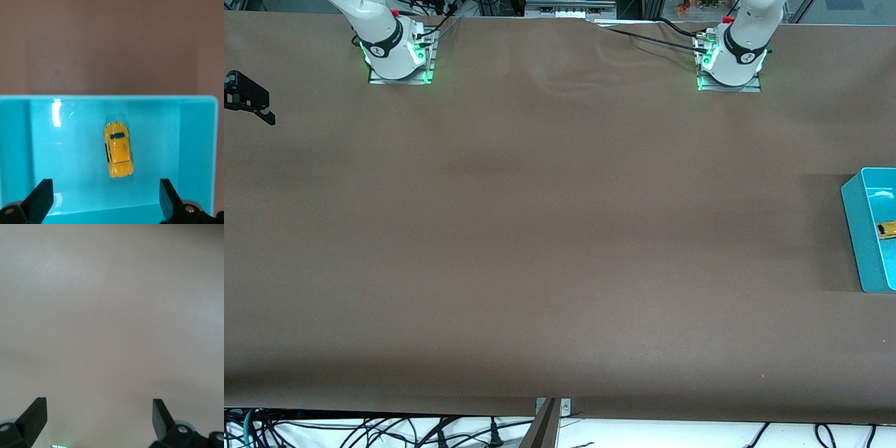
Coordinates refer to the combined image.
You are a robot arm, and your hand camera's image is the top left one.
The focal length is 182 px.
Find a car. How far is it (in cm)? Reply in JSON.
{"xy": [117, 155], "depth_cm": 31.5}
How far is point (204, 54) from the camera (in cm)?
37.5
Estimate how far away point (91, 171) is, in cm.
35.4
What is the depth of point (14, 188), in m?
0.272
